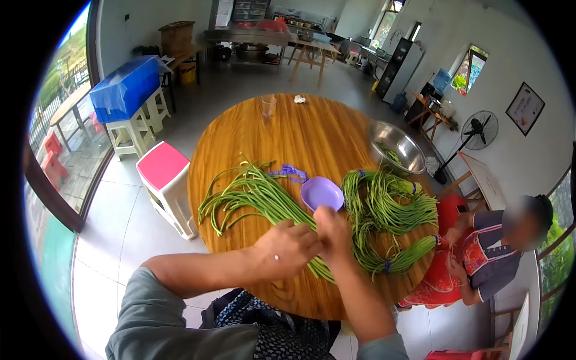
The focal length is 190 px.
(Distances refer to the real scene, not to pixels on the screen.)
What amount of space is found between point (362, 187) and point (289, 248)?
47.0cm

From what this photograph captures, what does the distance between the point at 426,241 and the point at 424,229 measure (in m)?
0.125

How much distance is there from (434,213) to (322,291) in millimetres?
629

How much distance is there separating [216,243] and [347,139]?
27.25 inches

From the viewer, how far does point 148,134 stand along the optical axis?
1.202 metres

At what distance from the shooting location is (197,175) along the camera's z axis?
51.5 centimetres

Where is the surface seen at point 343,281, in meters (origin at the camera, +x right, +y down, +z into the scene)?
(0.073, 0.186, 0.312)

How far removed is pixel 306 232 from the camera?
294 millimetres

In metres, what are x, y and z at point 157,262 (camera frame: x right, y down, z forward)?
(-0.238, 0.127, 0.206)

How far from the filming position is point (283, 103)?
88.5 cm

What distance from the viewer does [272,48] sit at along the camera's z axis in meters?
2.968

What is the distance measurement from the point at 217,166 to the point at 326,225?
0.415 meters

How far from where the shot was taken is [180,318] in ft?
0.594

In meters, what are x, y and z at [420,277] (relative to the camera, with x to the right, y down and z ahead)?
(0.407, 0.331, 0.495)

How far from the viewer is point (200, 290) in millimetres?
226

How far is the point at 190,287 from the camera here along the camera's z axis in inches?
8.53

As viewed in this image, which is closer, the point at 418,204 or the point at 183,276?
the point at 183,276

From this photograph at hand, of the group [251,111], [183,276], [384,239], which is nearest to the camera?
[183,276]

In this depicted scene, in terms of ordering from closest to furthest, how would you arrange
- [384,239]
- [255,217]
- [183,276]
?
[183,276] < [255,217] < [384,239]

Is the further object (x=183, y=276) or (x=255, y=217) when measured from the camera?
(x=255, y=217)

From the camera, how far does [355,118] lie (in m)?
1.018

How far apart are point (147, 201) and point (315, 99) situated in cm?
140.0

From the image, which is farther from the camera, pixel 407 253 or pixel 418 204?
pixel 418 204
